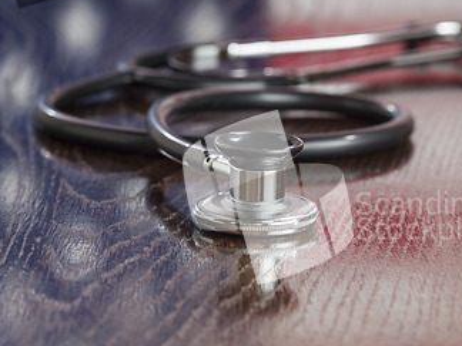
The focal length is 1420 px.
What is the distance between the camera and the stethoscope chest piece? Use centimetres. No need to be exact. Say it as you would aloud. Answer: Fifty-three centimetres.
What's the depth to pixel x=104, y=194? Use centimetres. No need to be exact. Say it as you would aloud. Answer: Fifty-seven centimetres.
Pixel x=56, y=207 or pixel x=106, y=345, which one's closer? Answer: Pixel x=106, y=345.
